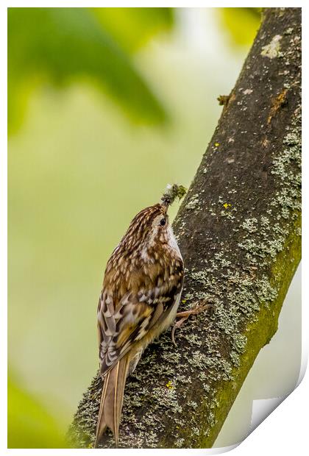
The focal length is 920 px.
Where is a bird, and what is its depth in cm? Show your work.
Pixel: (136, 303)
Edges: (96, 446), (169, 186)
Size in the image = √((169 - 96)² + (446 - 186)²) = 270 px
Actual size ≈ 12.5 cm
Distance = focal length · actual size / size in the image = 920 · 12.5 / 270 = 42.6 cm
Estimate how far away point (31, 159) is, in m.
0.44
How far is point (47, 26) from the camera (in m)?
0.46
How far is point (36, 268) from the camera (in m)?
0.44
